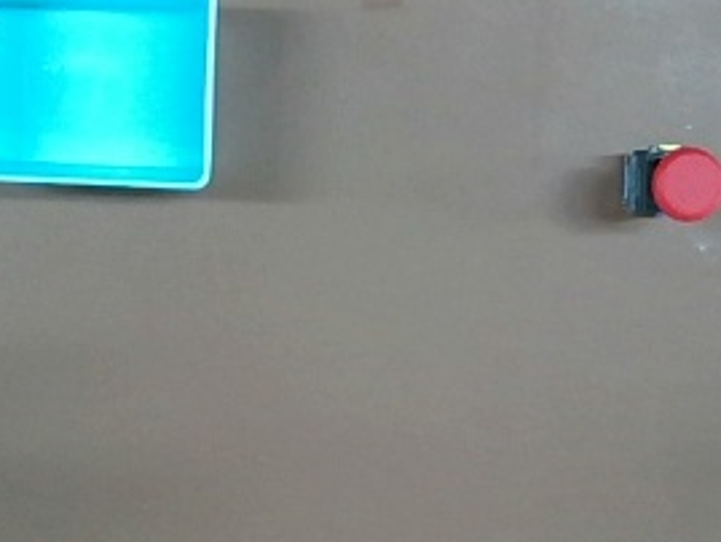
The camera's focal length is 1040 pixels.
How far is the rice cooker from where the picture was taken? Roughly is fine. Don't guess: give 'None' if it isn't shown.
None
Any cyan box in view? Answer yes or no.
Yes
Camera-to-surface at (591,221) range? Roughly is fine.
61 centimeters
